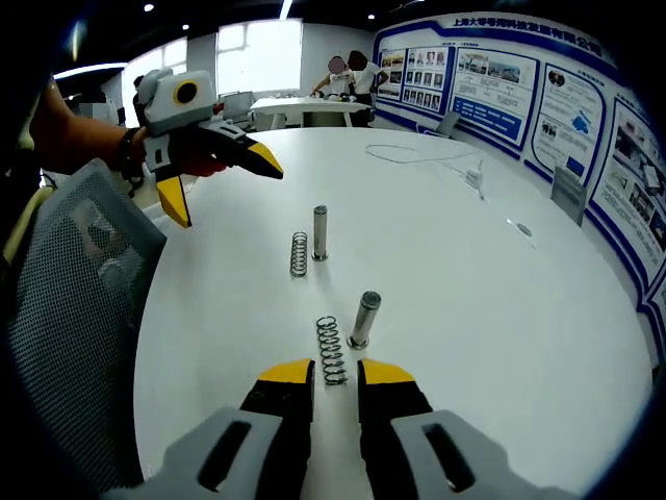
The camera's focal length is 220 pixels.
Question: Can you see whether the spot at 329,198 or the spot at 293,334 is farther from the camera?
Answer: the spot at 329,198

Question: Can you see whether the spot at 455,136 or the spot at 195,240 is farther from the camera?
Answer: the spot at 455,136

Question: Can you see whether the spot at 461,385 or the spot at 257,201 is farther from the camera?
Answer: the spot at 257,201

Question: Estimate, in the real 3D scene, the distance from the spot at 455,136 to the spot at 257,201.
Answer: 2859 millimeters

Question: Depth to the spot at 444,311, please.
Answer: 183 millimeters

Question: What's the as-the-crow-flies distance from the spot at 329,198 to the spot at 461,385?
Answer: 283 millimeters

